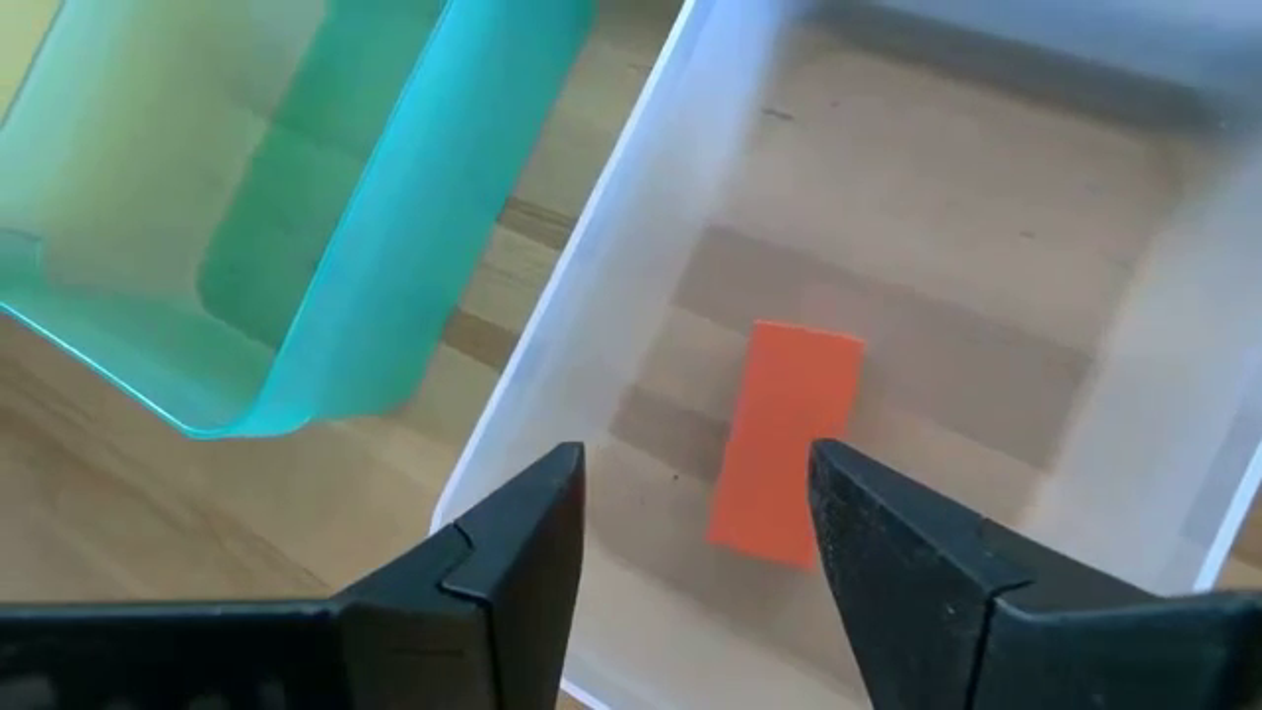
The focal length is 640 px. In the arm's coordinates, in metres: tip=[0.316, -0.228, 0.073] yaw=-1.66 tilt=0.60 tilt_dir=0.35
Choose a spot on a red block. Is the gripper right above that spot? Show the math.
Red block: at (783, 444)
Where the gripper would land: (751, 468)
Error right in the image ≈ 0.010 m
Error up in the image ≈ 0.006 m
Image right, in the arm's axes = (cos(yaw), sin(yaw)) = (cos(-1.66), sin(-1.66)) = (-0.089, -0.996)
Image up, in the arm's axes = (-sin(yaw), cos(yaw)) = (0.996, -0.089)
Move = error right * image right + error up * image up = 0.010 * (-0.089, -0.996) + 0.006 * (0.996, -0.089) = (0.005, -0.010) m
Target = tip + move = (0.316, -0.228) + (0.005, -0.010) = (0.321, -0.238) m
Length of the move = sqrt(0.005^2 + (-0.010)^2) = 0.011 m
Lined up (within 0.02 m)? 0.011 < 0.02, so yes
